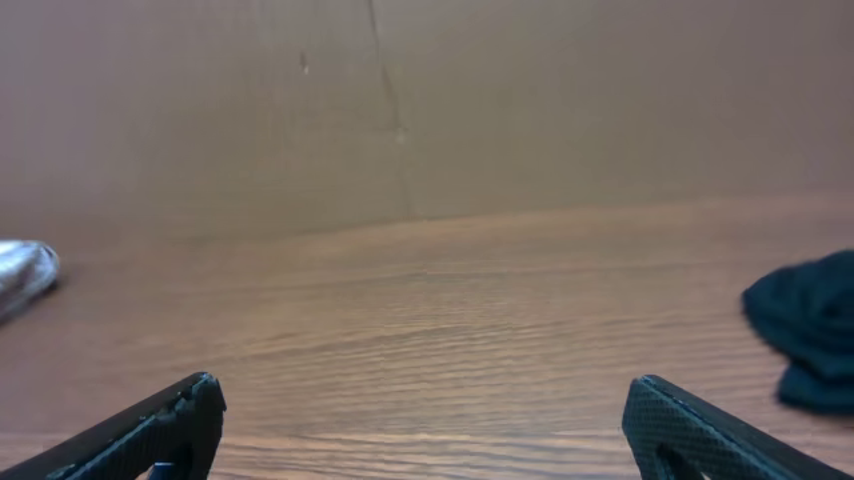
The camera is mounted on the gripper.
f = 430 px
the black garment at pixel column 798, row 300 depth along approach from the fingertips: 229 millimetres
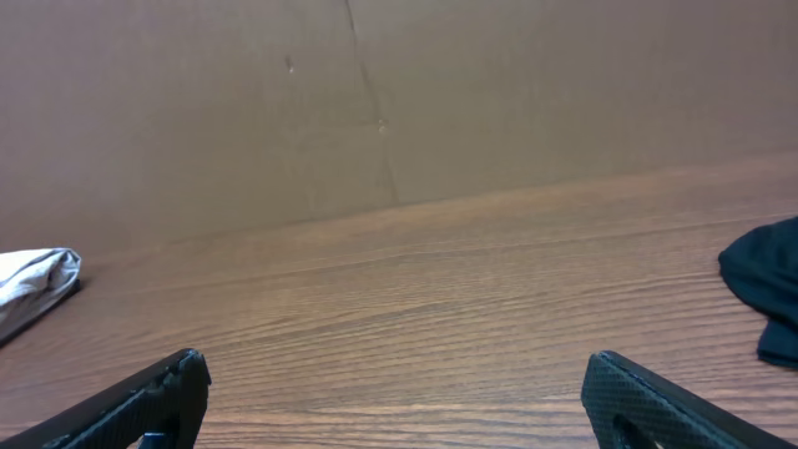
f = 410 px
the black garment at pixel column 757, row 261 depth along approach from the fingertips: 231 millimetres
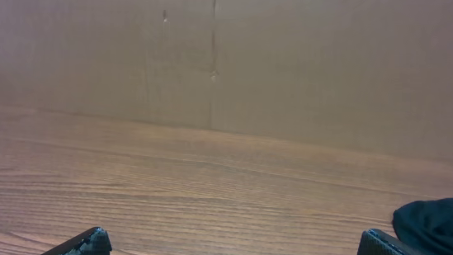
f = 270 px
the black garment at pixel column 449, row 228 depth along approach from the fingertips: 212 millimetres
